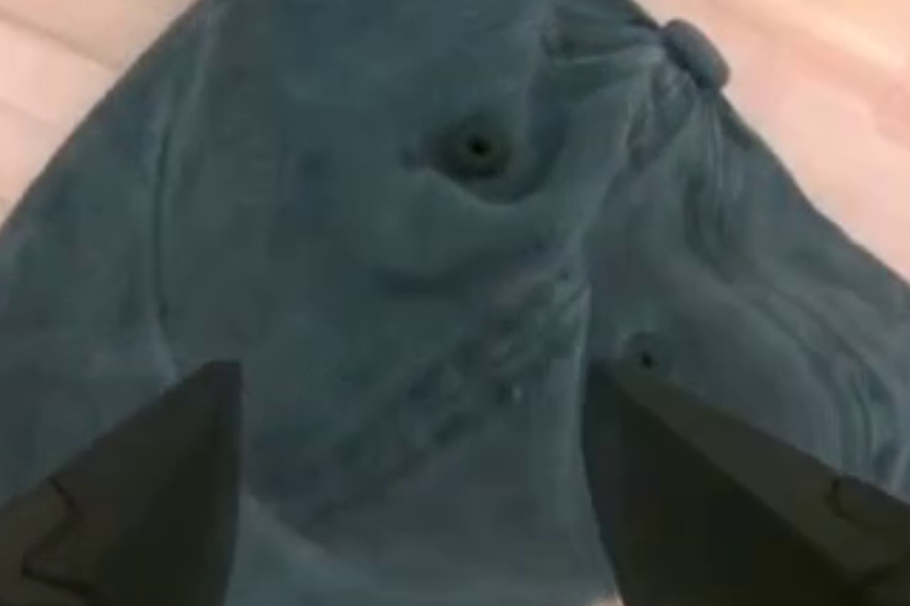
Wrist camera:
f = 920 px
Judging by eye, the hat is 16.5 cm from the camera.
